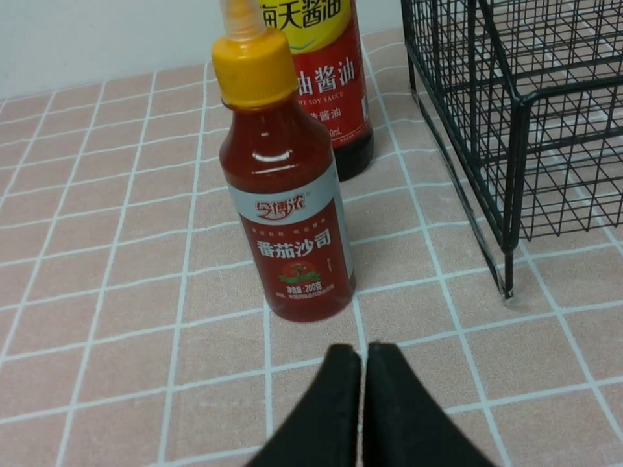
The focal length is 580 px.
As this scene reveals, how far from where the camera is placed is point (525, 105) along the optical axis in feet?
0.71

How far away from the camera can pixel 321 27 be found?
12.74 inches

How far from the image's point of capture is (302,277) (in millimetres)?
286

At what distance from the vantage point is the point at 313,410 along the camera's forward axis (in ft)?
0.29

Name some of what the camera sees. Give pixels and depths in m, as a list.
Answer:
- red-sauce bottle (285, 194): 0.251 m

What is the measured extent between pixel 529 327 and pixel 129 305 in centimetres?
21.6

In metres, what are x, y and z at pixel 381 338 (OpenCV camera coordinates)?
(0.035, 0.053, 0.289)

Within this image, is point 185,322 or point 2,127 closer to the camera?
point 185,322

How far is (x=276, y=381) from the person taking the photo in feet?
0.92

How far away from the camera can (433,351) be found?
0.913ft

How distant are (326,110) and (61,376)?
0.677 ft

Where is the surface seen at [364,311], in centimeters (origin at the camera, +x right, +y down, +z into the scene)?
(2.8, 4.1, 30.5)

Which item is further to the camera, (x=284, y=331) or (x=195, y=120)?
(x=195, y=120)

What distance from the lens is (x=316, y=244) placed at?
275mm

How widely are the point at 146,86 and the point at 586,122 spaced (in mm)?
380

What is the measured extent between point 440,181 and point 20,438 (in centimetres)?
27.1

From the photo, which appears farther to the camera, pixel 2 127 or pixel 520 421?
pixel 2 127

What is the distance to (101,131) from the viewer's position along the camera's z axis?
501 mm
